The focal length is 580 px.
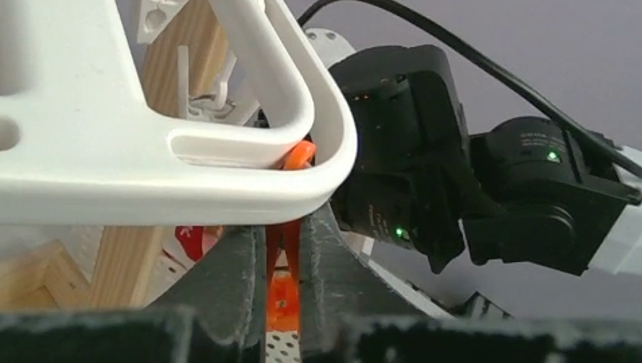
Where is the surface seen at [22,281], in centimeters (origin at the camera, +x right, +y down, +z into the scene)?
(-27.5, 9.2, 52.6)

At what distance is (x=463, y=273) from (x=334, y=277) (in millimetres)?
767

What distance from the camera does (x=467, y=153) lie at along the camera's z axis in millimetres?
316

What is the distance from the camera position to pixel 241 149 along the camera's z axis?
12.5 cm

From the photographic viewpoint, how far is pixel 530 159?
1.025ft

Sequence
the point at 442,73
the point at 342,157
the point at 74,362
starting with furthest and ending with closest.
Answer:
the point at 442,73
the point at 342,157
the point at 74,362

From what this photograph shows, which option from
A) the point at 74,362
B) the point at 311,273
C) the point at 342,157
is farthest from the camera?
the point at 342,157

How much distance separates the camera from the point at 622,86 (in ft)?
2.092

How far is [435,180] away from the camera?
0.320 meters

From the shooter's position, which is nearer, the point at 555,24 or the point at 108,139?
the point at 108,139

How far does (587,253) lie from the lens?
319mm

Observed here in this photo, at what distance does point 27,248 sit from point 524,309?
628mm

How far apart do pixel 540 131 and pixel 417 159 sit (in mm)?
76

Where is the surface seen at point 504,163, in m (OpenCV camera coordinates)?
(0.098, -0.010, 0.316)

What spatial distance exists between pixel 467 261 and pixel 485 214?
0.516m

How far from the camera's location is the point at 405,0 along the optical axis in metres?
0.676

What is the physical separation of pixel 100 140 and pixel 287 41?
6.5 centimetres

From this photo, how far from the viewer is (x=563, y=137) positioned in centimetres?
32.6

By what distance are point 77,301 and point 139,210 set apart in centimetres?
48.0

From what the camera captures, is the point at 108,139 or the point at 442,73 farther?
the point at 442,73

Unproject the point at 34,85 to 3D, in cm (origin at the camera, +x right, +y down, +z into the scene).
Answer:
(-5.6, -1.9, 10.9)

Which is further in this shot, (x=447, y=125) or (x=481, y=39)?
(x=481, y=39)

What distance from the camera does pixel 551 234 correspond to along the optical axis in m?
0.310
